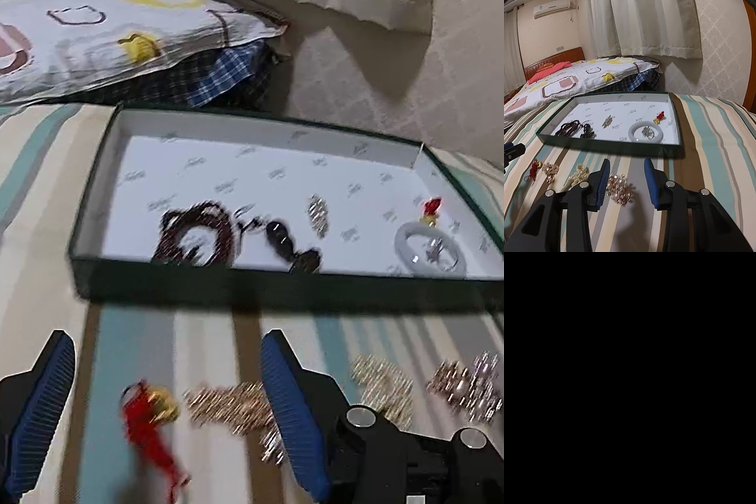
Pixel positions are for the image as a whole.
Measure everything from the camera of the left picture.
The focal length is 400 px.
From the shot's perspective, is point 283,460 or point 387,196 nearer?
point 283,460

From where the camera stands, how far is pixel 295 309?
0.790 feet

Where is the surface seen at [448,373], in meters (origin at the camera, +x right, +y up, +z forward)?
(0.125, -0.074, 0.220)

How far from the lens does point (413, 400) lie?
20.9 cm

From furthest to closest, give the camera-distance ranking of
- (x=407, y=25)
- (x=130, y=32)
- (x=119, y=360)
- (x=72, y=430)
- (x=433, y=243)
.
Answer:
(x=407, y=25)
(x=130, y=32)
(x=433, y=243)
(x=119, y=360)
(x=72, y=430)

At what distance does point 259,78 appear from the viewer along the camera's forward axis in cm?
103.2

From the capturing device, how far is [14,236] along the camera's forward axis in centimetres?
23.4

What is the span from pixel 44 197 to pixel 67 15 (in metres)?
0.61

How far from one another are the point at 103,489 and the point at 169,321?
0.10m

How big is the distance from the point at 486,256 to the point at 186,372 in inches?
10.95

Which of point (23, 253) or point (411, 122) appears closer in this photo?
point (23, 253)

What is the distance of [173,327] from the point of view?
0.21m

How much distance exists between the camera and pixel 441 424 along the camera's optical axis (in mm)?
199

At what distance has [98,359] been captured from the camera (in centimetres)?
18.7

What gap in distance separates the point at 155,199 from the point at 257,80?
85.8cm

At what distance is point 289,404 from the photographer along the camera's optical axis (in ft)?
0.29

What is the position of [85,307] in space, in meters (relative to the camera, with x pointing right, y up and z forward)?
(-0.092, -0.032, 0.209)
